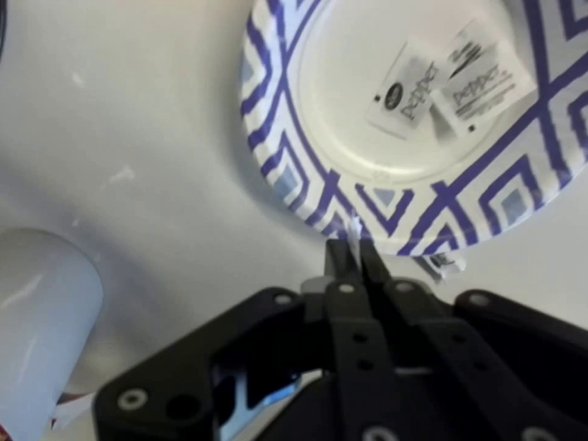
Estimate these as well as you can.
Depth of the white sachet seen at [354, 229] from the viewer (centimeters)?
17.2 centimetres.
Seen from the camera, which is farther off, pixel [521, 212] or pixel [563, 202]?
Pixel [563, 202].
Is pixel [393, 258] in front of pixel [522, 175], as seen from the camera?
No.
